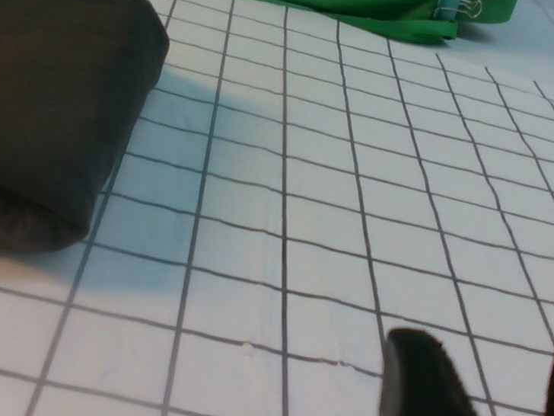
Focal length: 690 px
The surface at [377, 228] sits 401 mm from the camera.
From the lens, the surface at [319, 173] is about 430 mm away.
Seen from the camera, the surface at [268, 347] lies at a depth of 308 mm.
In the real scene, the surface at [501, 316] and the surface at [377, 228] are separated by 81 mm, point to point.
